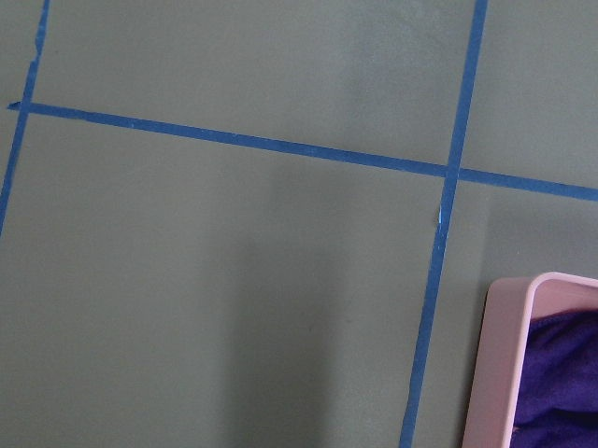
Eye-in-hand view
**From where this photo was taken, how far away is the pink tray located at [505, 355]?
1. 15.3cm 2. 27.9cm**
2. 27.9cm

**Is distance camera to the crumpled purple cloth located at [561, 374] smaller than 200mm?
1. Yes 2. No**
2. No

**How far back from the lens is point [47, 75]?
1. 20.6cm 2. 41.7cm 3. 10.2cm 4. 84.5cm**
2. 41.7cm

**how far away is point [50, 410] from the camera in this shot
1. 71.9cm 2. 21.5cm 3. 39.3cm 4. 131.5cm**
3. 39.3cm

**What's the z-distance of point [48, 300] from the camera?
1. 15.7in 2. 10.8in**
1. 15.7in

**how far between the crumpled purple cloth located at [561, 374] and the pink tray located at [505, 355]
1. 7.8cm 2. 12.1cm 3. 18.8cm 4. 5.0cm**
1. 7.8cm

